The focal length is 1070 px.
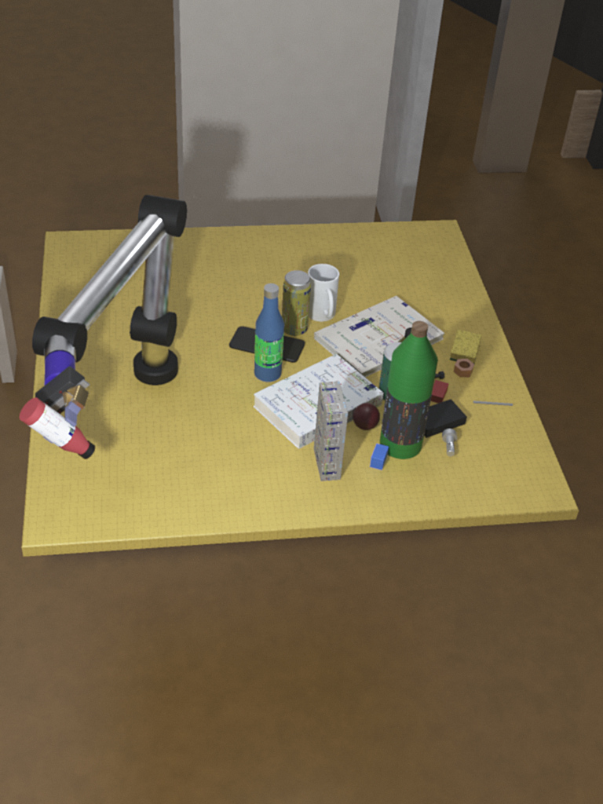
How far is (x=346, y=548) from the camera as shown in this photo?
10.096ft

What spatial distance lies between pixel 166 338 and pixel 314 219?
147.8 cm

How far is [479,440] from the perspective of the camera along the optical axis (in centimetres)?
221.2

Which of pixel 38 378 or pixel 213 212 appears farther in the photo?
pixel 213 212

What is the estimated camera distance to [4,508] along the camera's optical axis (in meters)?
3.119

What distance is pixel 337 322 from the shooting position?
8.026 feet

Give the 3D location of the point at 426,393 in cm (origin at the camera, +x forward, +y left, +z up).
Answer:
(205.0, -24.1, 1.6)

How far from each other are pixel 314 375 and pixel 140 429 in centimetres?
38.6

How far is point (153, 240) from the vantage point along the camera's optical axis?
2094 millimetres

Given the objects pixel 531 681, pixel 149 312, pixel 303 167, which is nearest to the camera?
pixel 149 312

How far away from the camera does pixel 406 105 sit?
12.534 ft

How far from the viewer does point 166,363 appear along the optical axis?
227.8cm

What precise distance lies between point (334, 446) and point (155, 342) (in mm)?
453

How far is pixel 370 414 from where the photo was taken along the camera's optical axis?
217.7cm

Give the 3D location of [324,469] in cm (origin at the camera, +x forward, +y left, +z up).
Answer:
(208.0, -4.5, -13.1)

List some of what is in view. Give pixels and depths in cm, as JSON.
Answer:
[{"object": "mug", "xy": [323, 292], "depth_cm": 241.6}, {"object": "block", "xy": [439, 391], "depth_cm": 228.8}]

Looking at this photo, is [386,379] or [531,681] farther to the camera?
[531,681]

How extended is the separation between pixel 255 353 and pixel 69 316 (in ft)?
1.474
